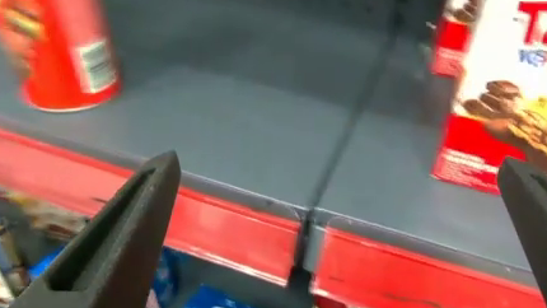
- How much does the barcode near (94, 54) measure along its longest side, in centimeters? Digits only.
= 3.2
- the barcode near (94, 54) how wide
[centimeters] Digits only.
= 2.2
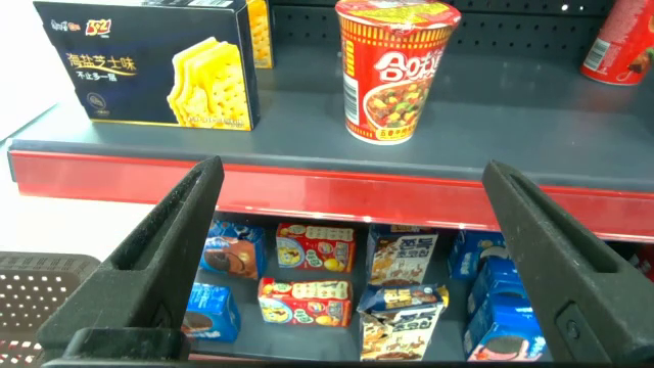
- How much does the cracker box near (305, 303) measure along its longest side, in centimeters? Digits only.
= 14.9
